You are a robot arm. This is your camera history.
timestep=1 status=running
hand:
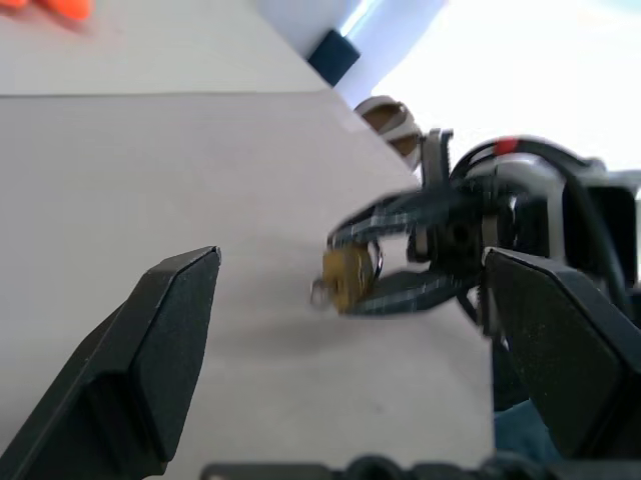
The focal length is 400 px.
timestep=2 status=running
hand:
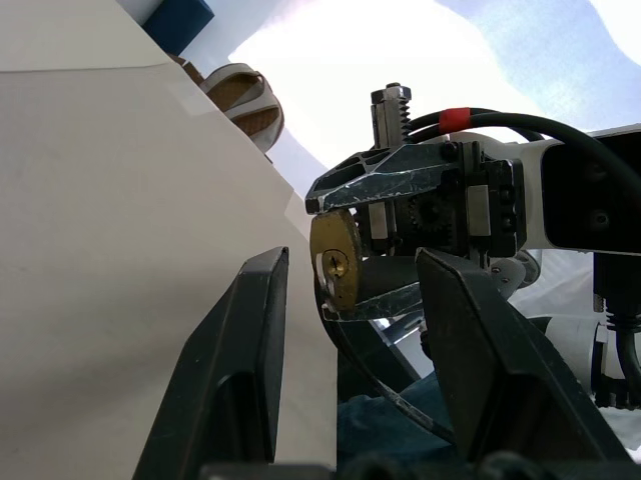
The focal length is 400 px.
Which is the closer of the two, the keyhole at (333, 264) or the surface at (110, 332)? The keyhole at (333, 264).
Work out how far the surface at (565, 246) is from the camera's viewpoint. 160 mm.
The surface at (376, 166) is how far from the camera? 124 mm.
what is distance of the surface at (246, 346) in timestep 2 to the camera 64 mm.
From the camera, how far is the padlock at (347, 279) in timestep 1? 148 mm.
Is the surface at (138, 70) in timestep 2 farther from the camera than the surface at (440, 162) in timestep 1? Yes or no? Yes.
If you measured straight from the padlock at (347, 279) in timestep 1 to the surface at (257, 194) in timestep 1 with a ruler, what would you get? 190 mm.
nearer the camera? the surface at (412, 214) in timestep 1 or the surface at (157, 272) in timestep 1 The surface at (157, 272) in timestep 1.
